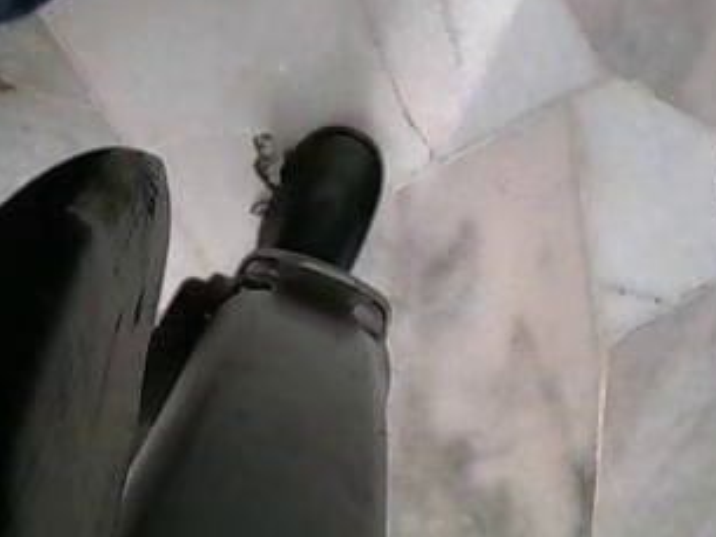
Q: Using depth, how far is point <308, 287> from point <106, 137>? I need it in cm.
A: 46.1cm
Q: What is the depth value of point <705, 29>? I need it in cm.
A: 63.2cm
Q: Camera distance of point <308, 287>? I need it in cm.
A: 21.9cm
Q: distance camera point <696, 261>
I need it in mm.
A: 672mm
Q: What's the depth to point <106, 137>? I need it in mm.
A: 641mm
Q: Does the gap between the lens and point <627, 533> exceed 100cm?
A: Nope
